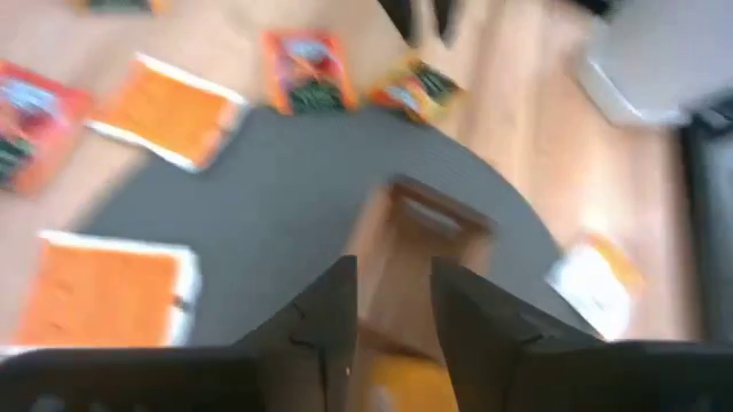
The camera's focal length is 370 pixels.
Jaw opening for the orange tea bag at (172, 113)? In millimetres, please. Number only. 77
Report the depth value at the orange tea bag at (172, 113). In millimetres, please. Number only. 250
